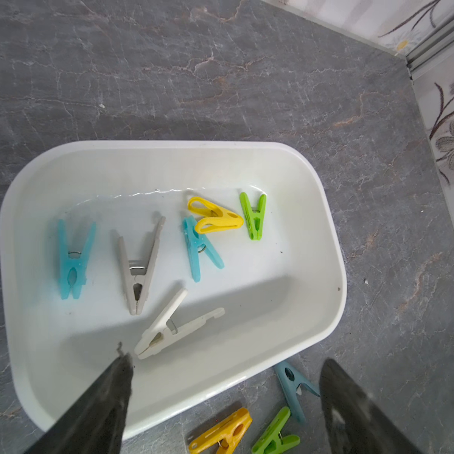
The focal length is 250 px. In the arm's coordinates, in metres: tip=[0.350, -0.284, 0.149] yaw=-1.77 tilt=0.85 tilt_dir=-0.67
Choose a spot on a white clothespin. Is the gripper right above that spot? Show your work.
White clothespin: pixel (157, 338)
Where the gripper would land: (152, 332)
Offset right in the picture ≈ 0.007 m
Offset up in the picture ≈ -0.005 m
Picture right, in the arm's axes = (cos(yaw), sin(yaw)) = (cos(-1.77), sin(-1.77)) = (-0.198, -0.980)
Picture up, in the arm's axes = (-sin(yaw), cos(yaw)) = (0.980, -0.198)
Move = offset right × picture right + offset up × picture up = 0.007 × (-0.198, -0.980) + (-0.005) × (0.980, -0.198) = (-0.006, -0.006) m
Target = tip + move = (0.350, -0.284) + (-0.006, -0.006) = (0.344, -0.290) m
Length of the move = √((-0.006)² + (-0.006)²) = 0.008 m
Lined up (within 0.02 m)? 0.008 < 0.02, so yes
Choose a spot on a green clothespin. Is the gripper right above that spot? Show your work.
Green clothespin: pixel (253, 216)
Where the gripper would land: (152, 332)
Offset right in the picture ≈ 0.098 m
Offset up in the picture ≈ 0.102 m
Picture right, in the arm's axes = (cos(yaw), sin(yaw)) = (cos(-1.77), sin(-1.77)) = (-0.198, -0.980)
Picture up, in the arm's axes = (-sin(yaw), cos(yaw)) = (0.980, -0.198)
Move = offset right × picture right + offset up × picture up = 0.098 × (-0.198, -0.980) + 0.102 × (0.980, -0.198) = (0.081, -0.116) m
Target = tip + move = (0.350, -0.284) + (0.081, -0.116) = (0.431, -0.400) m
Length of the move = √(0.081² + (-0.116)²) = 0.141 m
Lined up (within 0.02 m)? 0.141 ≥ 0.02, so no
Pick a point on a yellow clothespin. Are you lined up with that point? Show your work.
Yellow clothespin: pixel (221, 220)
Where the gripper would land: (152, 332)
Offset right in the picture ≈ 0.054 m
Offset up in the picture ≈ 0.091 m
Picture right, in the arm's axes = (cos(yaw), sin(yaw)) = (cos(-1.77), sin(-1.77)) = (-0.198, -0.980)
Picture up, in the arm's axes = (-sin(yaw), cos(yaw)) = (0.980, -0.198)
Move = offset right × picture right + offset up × picture up = 0.054 × (-0.198, -0.980) + 0.091 × (0.980, -0.198) = (0.078, -0.071) m
Target = tip + move = (0.350, -0.284) + (0.078, -0.071) = (0.428, -0.355) m
Length of the move = √(0.078² + (-0.071)²) = 0.105 m
Lined up (within 0.02 m)? 0.105 ≥ 0.02, so no
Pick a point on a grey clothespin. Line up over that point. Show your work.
Grey clothespin: pixel (137, 273)
Where the gripper would land: (152, 332)
Offset right in the picture ≈ -0.014 m
Offset up in the picture ≈ 0.043 m
Picture right, in the arm's axes = (cos(yaw), sin(yaw)) = (cos(-1.77), sin(-1.77)) = (-0.198, -0.980)
Picture up, in the arm's axes = (-sin(yaw), cos(yaw)) = (0.980, -0.198)
Move = offset right × picture right + offset up × picture up = -0.014 × (-0.198, -0.980) + 0.043 × (0.980, -0.198) = (0.045, 0.005) m
Target = tip + move = (0.350, -0.284) + (0.045, 0.005) = (0.395, -0.279) m
Length of the move = √(0.045² + 0.005²) = 0.045 m
Lined up to begin with (within 0.02 m)? 0.045 ≥ 0.02, so no
